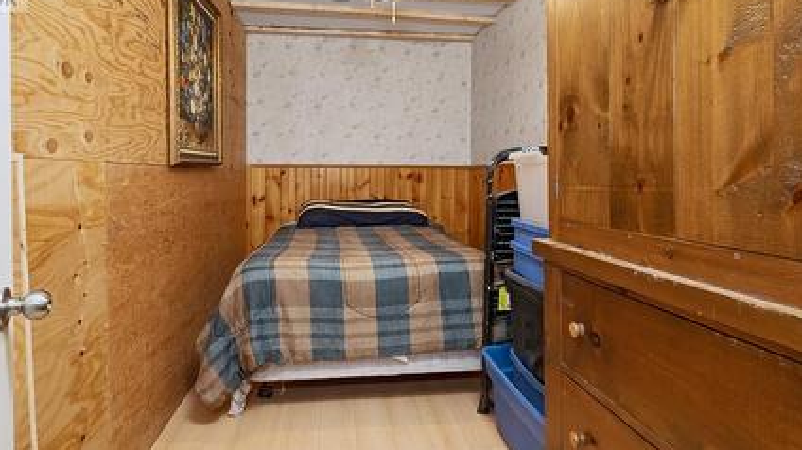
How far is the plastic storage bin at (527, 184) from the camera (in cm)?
193.1
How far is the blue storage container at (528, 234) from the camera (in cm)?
185.1
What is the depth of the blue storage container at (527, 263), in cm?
185.1
